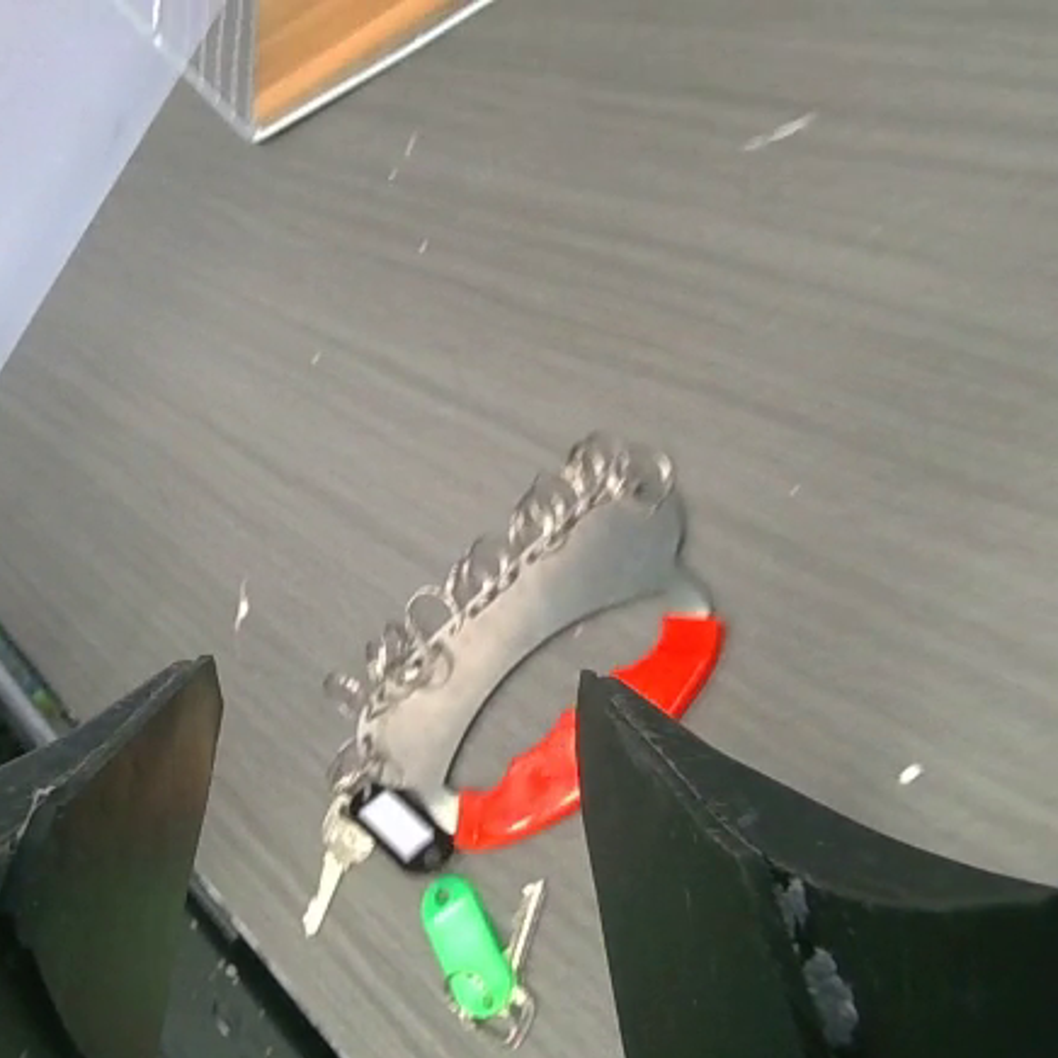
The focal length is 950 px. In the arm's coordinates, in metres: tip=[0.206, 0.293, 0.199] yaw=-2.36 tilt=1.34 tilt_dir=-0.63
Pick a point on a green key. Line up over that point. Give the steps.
Green key: at (479, 971)
Where the gripper would land: (730, 845)
Offset right in the picture ≈ -0.085 m
Offset up in the picture ≈ -0.035 m
Picture right, in the arm's axes = (cos(yaw), sin(yaw)) = (cos(-2.36), sin(-2.36)) = (-0.710, -0.704)
Picture up, in the arm's axes = (-sin(yaw), cos(yaw)) = (0.704, -0.710)
Move = offset right × picture right + offset up × picture up = -0.085 × (-0.710, -0.704) + (-0.035) × (0.704, -0.710) = (0.036, 0.085) m
Target = tip + move = (0.206, 0.293) + (0.036, 0.085) = (0.242, 0.378) m
Length of the move = √(0.036² + 0.085²) = 0.092 m
Already lined up (within 0.02 m)? 0.092 ≥ 0.02, so no
